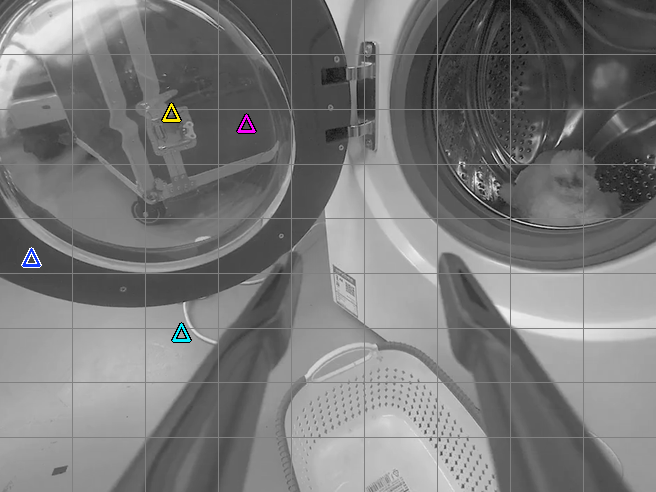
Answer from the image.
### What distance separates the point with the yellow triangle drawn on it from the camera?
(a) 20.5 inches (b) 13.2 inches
(b)

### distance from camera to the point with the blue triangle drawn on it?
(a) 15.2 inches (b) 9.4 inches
(a)

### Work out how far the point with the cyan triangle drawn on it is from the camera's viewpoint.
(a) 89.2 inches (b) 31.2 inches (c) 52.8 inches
(b)

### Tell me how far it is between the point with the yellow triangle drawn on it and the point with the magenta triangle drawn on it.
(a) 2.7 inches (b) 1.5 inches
(a)

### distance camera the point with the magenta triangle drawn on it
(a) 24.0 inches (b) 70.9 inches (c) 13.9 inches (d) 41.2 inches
(c)

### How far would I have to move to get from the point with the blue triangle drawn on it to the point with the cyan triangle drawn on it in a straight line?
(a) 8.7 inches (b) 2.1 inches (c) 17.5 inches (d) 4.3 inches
(c)

